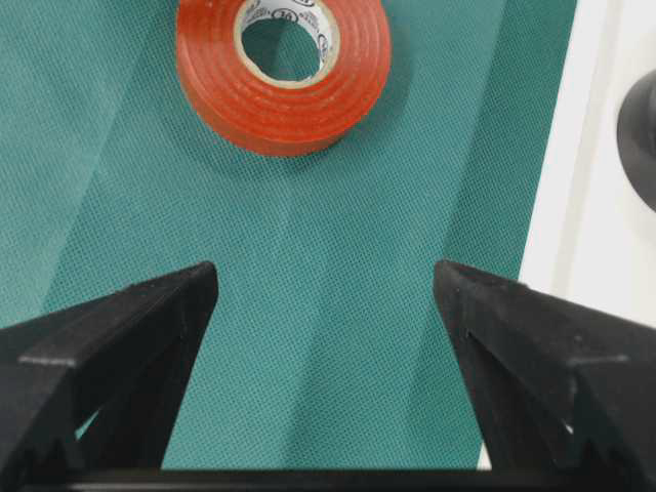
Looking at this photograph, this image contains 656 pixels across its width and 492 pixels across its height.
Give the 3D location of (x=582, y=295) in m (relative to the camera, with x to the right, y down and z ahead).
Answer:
(0.100, 0.016, 0.257)

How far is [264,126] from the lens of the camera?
8.59 inches

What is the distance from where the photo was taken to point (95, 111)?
224 millimetres

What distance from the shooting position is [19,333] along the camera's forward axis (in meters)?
0.100

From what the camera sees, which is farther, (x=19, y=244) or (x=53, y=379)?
(x=19, y=244)

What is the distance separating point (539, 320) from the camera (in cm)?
10.6

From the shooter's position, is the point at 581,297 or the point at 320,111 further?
the point at 581,297

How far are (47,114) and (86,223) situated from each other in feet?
0.128

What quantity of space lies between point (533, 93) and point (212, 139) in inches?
5.02

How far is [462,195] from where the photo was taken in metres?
0.251

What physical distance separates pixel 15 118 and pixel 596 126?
216mm

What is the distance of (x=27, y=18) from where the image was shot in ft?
0.730

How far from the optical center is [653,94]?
0.844 ft

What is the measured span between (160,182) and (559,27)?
171 millimetres

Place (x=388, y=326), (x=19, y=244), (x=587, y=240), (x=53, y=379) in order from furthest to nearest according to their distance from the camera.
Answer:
(x=587, y=240) > (x=388, y=326) > (x=19, y=244) > (x=53, y=379)

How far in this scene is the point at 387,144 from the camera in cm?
24.7

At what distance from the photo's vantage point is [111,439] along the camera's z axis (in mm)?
119

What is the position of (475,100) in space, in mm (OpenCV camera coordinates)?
(58, -59, 257)

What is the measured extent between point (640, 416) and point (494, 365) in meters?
0.051

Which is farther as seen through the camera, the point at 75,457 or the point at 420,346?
the point at 420,346

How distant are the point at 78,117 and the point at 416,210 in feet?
0.401

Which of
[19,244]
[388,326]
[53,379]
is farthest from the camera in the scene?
[388,326]

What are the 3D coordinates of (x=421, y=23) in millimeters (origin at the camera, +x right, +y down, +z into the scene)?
(38, -89, 256)
